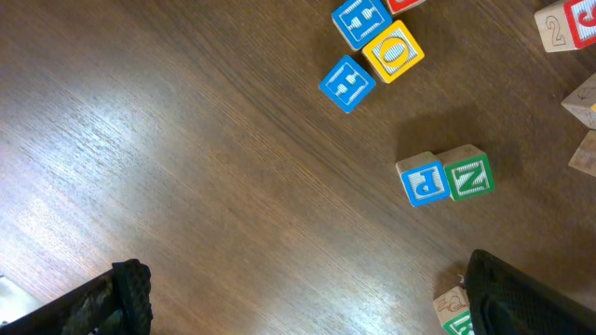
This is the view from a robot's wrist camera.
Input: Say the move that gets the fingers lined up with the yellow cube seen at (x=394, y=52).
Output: Needs 6.5 cm right and 5.3 cm up to point at the yellow cube seen at (x=394, y=52).
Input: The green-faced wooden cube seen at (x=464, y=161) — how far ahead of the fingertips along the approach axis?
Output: 12.7 cm along the approach axis.
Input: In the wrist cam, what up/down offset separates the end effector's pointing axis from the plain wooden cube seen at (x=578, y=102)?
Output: That's 2.1 cm up, gripper frame.
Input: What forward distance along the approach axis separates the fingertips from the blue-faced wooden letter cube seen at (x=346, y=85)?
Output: The blue-faced wooden letter cube seen at (x=346, y=85): 14.9 cm.
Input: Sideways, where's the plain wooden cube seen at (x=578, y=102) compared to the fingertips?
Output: It's 19.5 cm right.
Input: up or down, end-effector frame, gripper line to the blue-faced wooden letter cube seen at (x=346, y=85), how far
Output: Target offset 3.0 cm up.
